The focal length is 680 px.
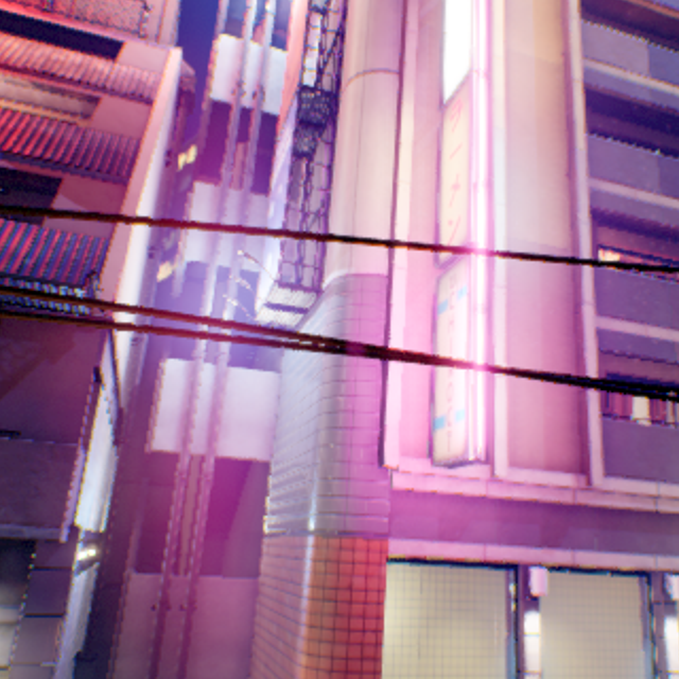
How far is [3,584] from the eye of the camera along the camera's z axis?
32.1 feet

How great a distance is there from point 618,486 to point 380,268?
5.96 m

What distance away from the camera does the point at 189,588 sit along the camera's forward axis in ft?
47.4

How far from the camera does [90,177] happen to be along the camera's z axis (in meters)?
12.7

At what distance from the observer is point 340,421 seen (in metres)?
11.7

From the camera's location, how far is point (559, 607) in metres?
19.5

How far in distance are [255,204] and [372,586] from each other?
10305 millimetres

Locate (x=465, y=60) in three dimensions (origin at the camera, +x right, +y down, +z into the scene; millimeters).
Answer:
(2401, -5253, 12385)

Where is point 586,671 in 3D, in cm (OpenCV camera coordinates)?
(709, 939, 1926)

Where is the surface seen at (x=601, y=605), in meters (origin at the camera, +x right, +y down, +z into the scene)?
(7.80, 7.82, 19.91)

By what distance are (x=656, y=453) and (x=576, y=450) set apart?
1700mm

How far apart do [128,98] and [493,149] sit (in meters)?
8.34

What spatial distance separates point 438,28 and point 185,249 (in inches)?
306

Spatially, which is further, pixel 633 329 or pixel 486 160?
pixel 633 329

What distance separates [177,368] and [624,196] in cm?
1074

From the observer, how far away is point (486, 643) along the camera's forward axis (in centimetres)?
1871

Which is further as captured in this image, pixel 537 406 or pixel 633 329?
pixel 633 329

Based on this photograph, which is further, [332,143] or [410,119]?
[332,143]

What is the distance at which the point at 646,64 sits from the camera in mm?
15556

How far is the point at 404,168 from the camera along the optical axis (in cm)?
1271

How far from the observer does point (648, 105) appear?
15.3 metres

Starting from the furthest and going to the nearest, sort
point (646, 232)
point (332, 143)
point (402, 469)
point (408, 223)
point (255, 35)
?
1. point (255, 35)
2. point (646, 232)
3. point (332, 143)
4. point (408, 223)
5. point (402, 469)

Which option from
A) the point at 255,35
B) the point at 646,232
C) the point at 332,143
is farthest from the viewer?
the point at 255,35
